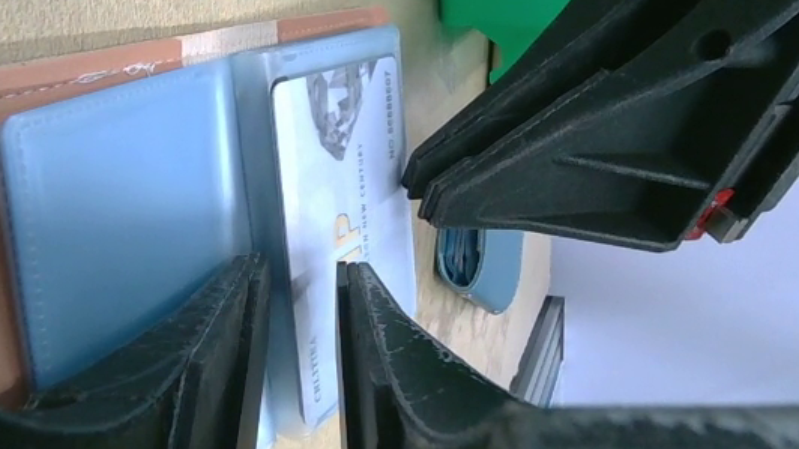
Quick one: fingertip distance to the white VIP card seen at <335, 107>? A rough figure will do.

4 cm.

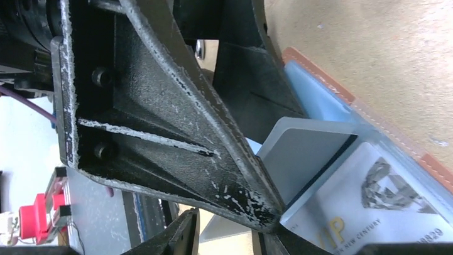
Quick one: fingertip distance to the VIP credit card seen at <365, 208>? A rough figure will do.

7 cm.

